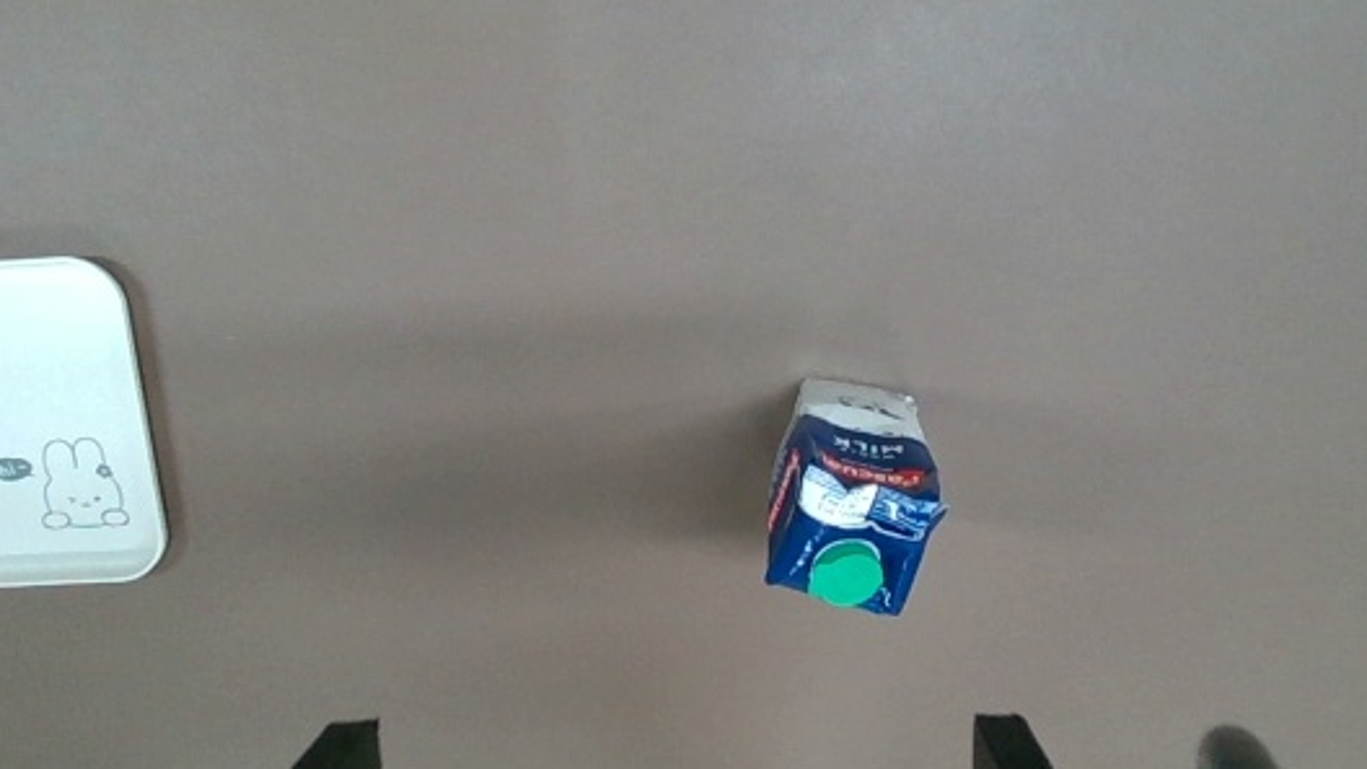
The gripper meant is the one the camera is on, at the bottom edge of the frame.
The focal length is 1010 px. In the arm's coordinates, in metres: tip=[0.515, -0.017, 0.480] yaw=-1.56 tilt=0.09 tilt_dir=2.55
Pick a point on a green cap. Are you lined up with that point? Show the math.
Green cap: pixel (845, 578)
Where the gripper would land: (757, 320)
Offset right in the picture ≈ 0.046 m
Offset up in the picture ≈ -0.104 m
Picture right, in the arm's axes = (cos(yaw), sin(yaw)) = (cos(-1.56), sin(-1.56)) = (0.011, -1.000)
Picture up, in the arm's axes = (-sin(yaw), cos(yaw)) = (1.000, 0.011)
Move = offset right · picture right + offset up · picture up = 0.046 · (0.011, -1.000) + (-0.104) · (1.000, 0.011) = (-0.103, -0.047) m
Target = tip + move = (0.515, -0.017) + (-0.103, -0.047) = (0.412, -0.064) m
Length of the move = √((-0.103)² + (-0.047)²) = 0.113 m
Lined up (within 0.02 m)? 0.113 ≥ 0.02, so no
